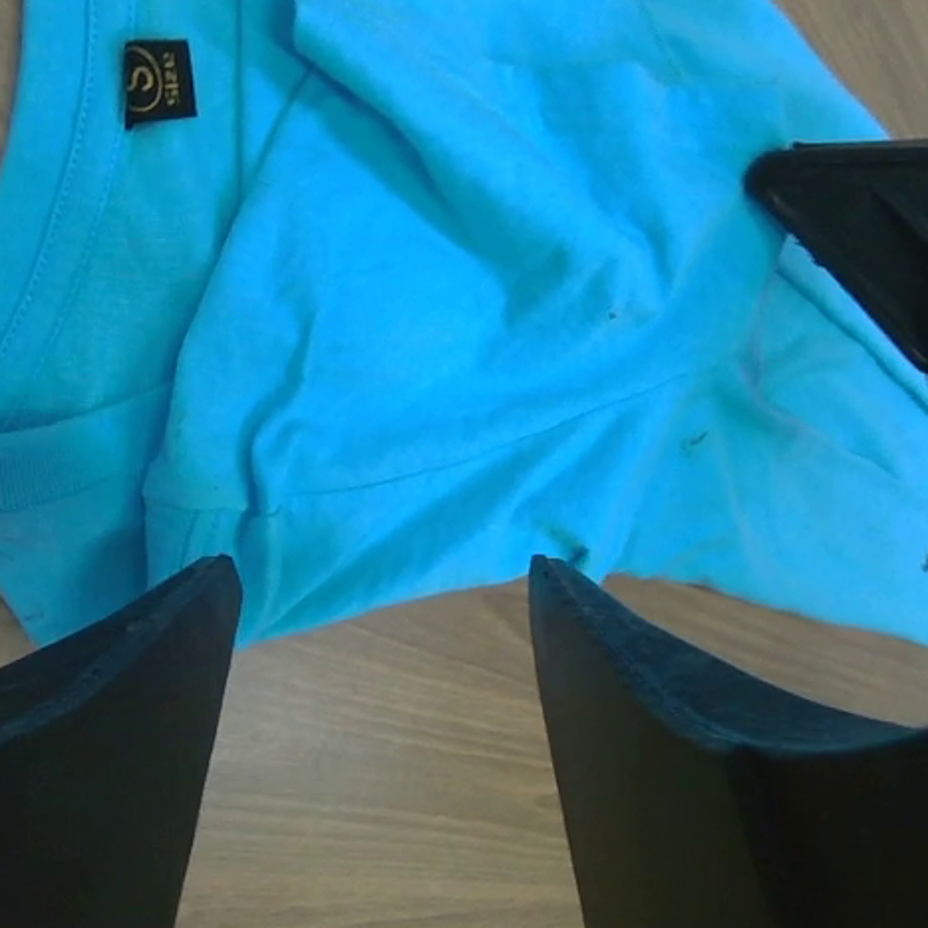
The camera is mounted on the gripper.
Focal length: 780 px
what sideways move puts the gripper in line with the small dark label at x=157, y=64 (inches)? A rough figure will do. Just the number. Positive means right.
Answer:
-2
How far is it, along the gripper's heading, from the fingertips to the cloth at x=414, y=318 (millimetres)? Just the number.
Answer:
97
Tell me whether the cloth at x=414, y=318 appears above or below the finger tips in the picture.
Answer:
above
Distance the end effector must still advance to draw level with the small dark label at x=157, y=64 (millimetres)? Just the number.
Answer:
102
